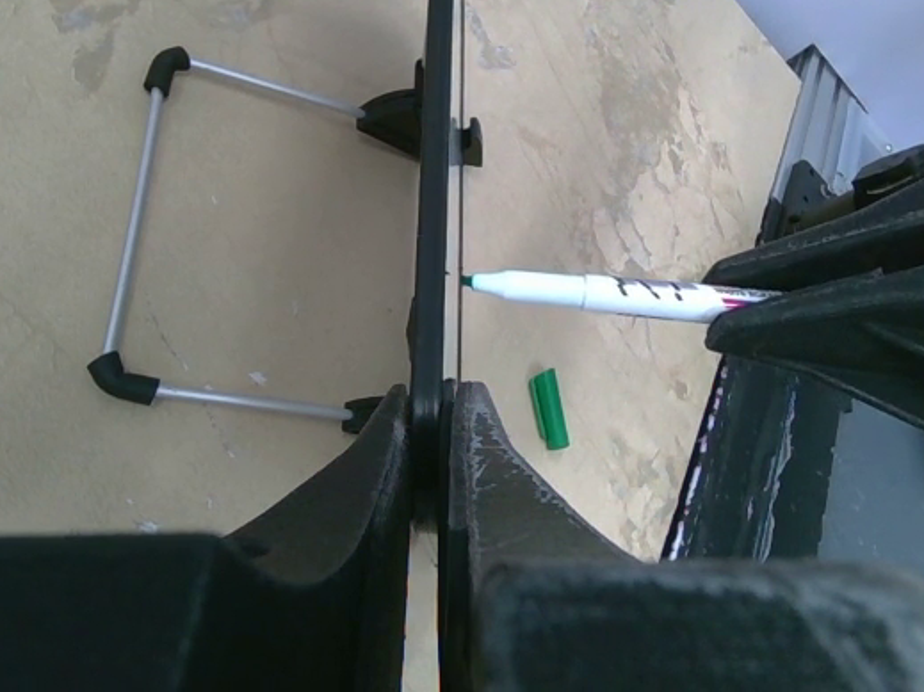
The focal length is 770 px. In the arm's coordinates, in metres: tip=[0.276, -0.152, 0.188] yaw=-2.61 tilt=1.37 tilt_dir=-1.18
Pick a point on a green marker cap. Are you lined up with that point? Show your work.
Green marker cap: pixel (543, 385)
Spot straight below the gripper: (187, 535)
Gap right in the image ≈ 0.167 m
Gap up in the image ≈ 0.092 m
Image right, in the arm's axes = (cos(yaw), sin(yaw)) = (cos(-2.61), sin(-2.61)) = (-0.862, -0.507)
Image up, in the arm's axes = (-sin(yaw), cos(yaw)) = (0.507, -0.862)
Move = gap right × image right + gap up × image up = 0.167 × (-0.862, -0.507) + 0.092 × (0.507, -0.862) = (-0.097, -0.164) m
New position = tip + move = (0.276, -0.152) + (-0.097, -0.164) = (0.179, -0.316) m
Length of the move = √((-0.097)² + (-0.164)²) = 0.191 m
Lined up (within 0.02 m)? 0.191 ≥ 0.02, so no
